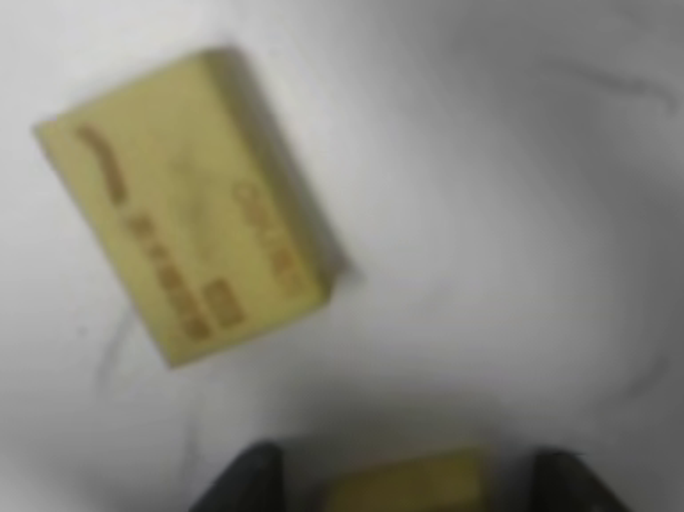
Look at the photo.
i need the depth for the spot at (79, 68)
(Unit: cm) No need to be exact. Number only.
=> 11
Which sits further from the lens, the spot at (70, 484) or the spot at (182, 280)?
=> spot at (70, 484)
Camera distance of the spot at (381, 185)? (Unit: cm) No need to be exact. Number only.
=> 11
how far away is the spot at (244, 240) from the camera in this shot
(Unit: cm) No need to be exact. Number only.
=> 10
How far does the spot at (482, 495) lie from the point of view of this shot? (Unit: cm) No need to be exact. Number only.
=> 11
